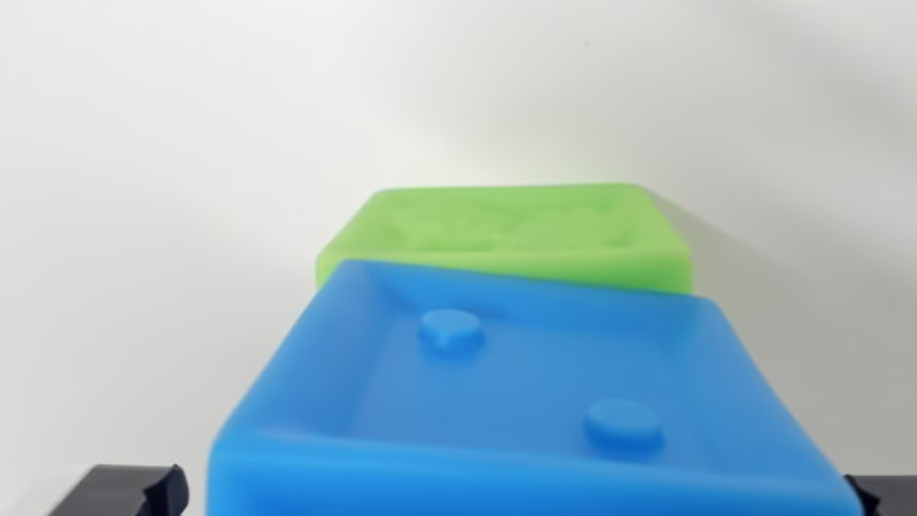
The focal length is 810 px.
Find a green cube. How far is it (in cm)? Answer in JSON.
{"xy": [582, 234], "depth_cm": 12.9}
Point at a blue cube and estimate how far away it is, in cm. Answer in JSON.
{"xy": [474, 468], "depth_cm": 6.7}
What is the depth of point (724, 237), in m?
0.166
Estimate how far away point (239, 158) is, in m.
0.161
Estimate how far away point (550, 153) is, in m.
0.161
